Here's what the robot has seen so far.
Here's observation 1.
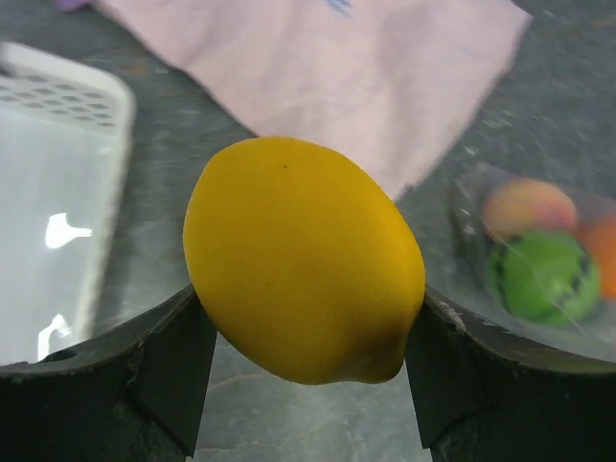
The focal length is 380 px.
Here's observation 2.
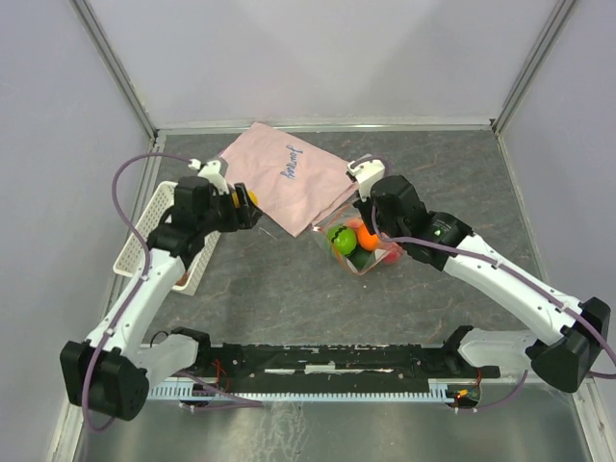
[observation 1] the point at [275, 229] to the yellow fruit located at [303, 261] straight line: 12 mm.
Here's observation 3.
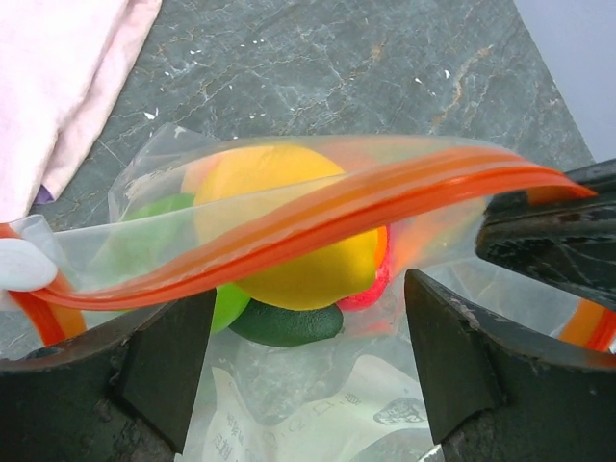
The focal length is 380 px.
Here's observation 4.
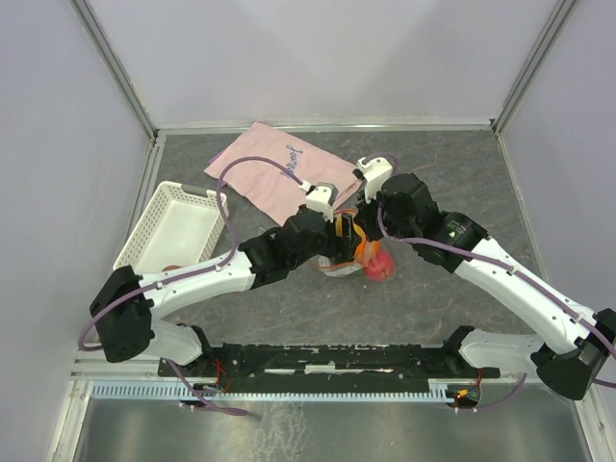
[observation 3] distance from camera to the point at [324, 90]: 369 mm.
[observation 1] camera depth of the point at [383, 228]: 103 mm.
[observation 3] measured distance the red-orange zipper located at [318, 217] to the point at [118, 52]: 284 mm.
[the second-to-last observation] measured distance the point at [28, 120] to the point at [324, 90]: 243 mm.
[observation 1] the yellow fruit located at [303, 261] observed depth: 101 mm.
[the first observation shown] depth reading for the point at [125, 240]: 284 mm.
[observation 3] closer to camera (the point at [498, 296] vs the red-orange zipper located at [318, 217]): The red-orange zipper located at [318, 217].
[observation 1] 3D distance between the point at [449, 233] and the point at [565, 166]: 196 mm.
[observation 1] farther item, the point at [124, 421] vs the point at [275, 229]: The point at [275, 229].
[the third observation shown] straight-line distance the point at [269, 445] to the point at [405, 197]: 274 mm.
